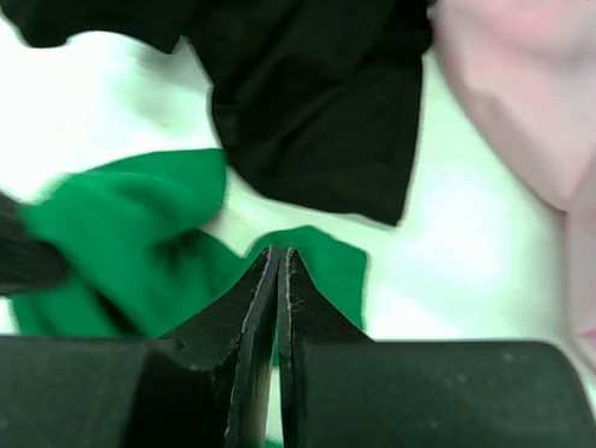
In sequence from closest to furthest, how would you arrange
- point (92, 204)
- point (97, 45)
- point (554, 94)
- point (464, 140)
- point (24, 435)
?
point (24, 435)
point (92, 204)
point (554, 94)
point (464, 140)
point (97, 45)

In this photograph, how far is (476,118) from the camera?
39.3 centimetres

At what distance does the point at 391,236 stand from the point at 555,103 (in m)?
0.161

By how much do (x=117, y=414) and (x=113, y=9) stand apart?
30.3 cm

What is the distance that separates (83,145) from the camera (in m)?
0.418

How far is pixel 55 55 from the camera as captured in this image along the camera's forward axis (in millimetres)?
469

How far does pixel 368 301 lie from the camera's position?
0.341 meters

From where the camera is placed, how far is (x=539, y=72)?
0.376 meters

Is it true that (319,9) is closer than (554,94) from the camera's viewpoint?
No

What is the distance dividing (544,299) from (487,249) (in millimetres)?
51

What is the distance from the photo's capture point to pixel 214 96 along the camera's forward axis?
1.341 ft

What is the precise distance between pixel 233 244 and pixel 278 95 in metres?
0.136

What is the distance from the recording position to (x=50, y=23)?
9.66 inches

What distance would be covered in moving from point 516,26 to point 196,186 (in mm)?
302

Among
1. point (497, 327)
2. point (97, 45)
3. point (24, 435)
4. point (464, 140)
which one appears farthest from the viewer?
point (97, 45)

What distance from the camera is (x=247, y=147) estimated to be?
38.7cm

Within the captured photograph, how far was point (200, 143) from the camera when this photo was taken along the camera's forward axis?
0.410 meters

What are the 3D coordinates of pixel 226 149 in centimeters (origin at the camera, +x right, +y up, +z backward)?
(-6.0, 6.2, -39.9)

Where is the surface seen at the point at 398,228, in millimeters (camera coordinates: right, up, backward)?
(77, -3, -364)

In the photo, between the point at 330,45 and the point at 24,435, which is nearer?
the point at 24,435

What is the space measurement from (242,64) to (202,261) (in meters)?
0.169

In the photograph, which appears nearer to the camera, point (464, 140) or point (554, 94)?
point (554, 94)

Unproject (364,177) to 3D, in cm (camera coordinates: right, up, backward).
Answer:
(5.2, 3.6, -37.0)
